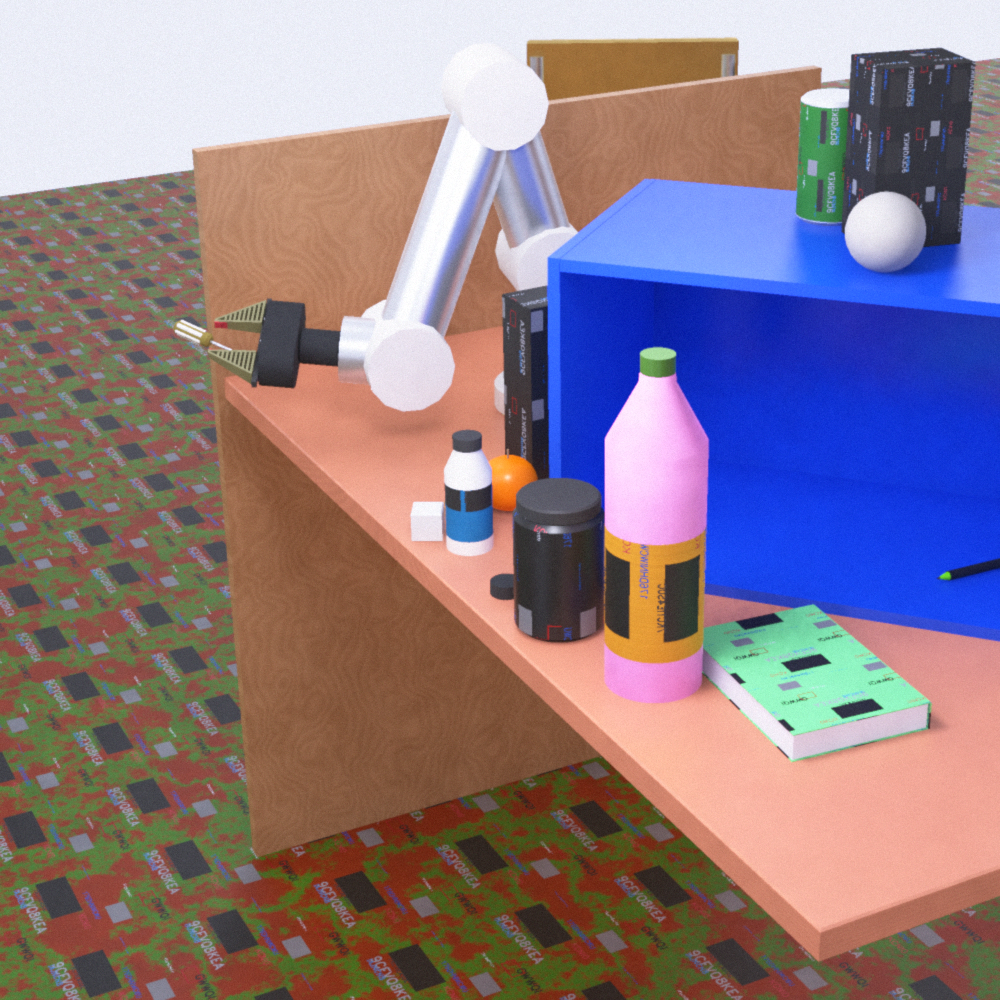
[request] The ball at pixel 885,232 from the screwdriver at pixel 195,334, distance, in m?
[reply] My estimate is 0.9 m.
[request] Guess how far the cap at pixel 502,586 is from the lens. (in m)
[reply] I'd say 1.9 m.
[request] does the screwdriver at pixel 195,334 sit further than 4 m away from the lens
[reply] Nope
[request] Point 827,451 — depth, in m?
[reply] Point 827,451 sits about 2.1 m away.
[request] Depth of the box at pixel 911,134 from the viewer, in m?
[reply] 1.8 m or so.
